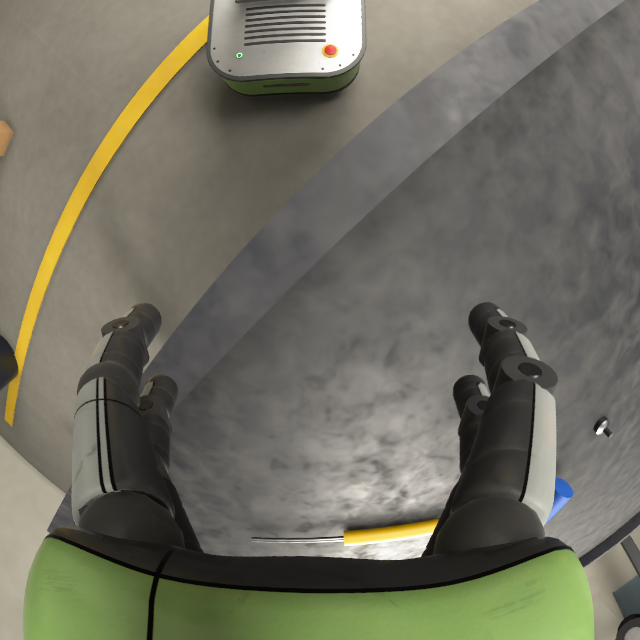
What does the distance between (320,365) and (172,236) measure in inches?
40.21

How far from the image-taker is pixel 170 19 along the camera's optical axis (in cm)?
75.3

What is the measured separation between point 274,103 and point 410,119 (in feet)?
3.179

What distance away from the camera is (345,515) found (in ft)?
1.554

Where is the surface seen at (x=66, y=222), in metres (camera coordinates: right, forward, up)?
(-1.115, 1.057, 0.429)

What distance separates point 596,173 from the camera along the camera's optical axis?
0.841ft

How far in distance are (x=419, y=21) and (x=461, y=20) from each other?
18.3cm

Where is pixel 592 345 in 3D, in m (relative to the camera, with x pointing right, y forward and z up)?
(0.398, 0.349, -0.037)

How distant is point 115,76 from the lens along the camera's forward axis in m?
0.834

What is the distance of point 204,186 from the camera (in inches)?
41.19

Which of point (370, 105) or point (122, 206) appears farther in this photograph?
point (122, 206)

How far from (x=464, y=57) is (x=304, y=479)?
533 millimetres

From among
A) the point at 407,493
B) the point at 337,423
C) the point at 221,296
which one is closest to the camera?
the point at 221,296

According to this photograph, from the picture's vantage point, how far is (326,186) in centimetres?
22.8

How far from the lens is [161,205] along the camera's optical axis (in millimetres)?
1067

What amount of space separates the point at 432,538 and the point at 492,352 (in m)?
0.059

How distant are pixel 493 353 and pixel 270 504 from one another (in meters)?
0.489

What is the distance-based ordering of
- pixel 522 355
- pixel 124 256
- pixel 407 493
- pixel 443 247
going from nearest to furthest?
pixel 522 355 → pixel 443 247 → pixel 407 493 → pixel 124 256

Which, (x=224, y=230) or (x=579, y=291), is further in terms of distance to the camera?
(x=224, y=230)

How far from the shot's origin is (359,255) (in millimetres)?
305

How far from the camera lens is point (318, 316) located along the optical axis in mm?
330

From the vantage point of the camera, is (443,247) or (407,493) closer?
(443,247)

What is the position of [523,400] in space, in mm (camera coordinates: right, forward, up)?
(46, 61, -18)
